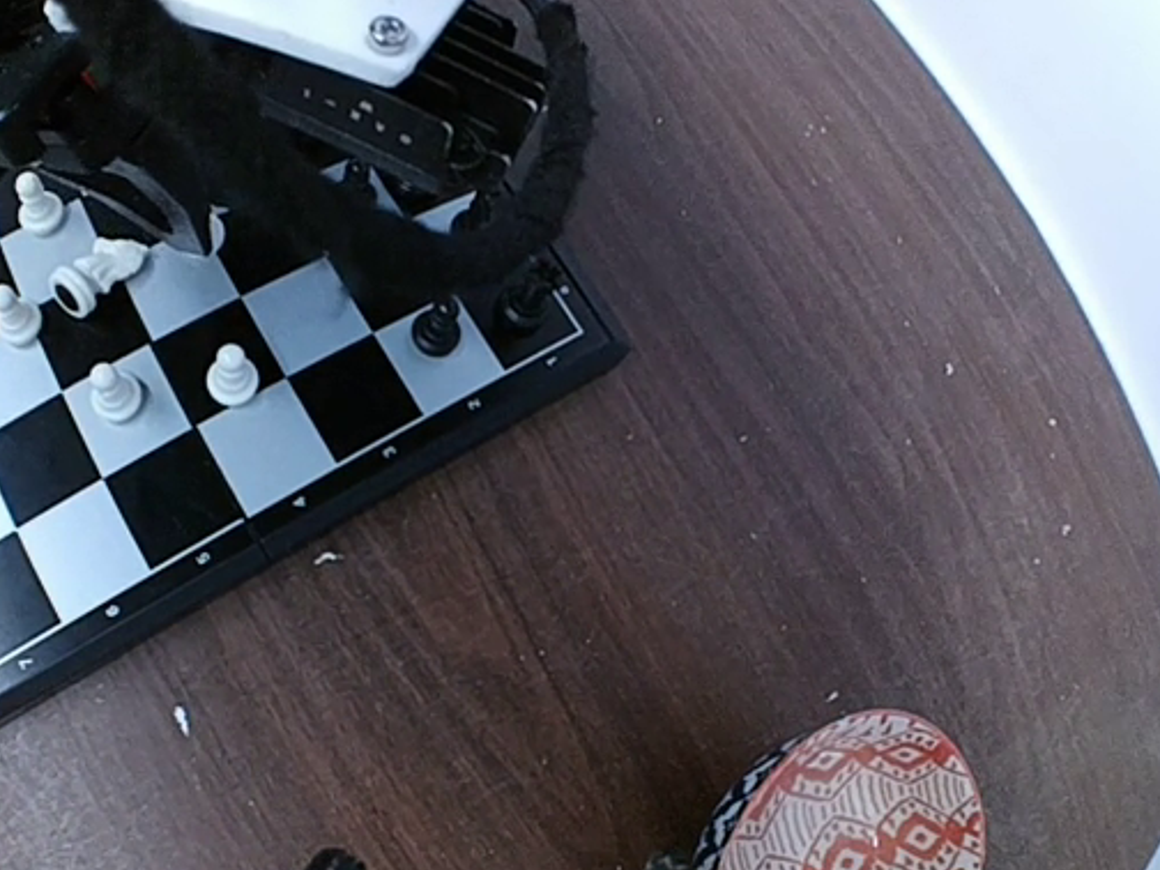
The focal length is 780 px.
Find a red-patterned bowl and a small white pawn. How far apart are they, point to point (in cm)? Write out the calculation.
Red-patterned bowl: at (848, 861), depth: about 24.4 cm
Small white pawn: at (233, 378), depth: about 22.4 cm
Offset in the image plane: about 27.2 cm
Depth offset = 24.4 - 22.4 = 2.0 cm
Total distance = sqrt(offset in the image plane^2 + depth offset^2) = sqrt(27.2^2 + 2.0^2) = 27.3 cm
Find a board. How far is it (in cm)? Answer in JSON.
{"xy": [49, 535], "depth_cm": 20.6}
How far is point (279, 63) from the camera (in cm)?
12.3
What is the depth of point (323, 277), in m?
0.247
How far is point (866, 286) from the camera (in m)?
0.330
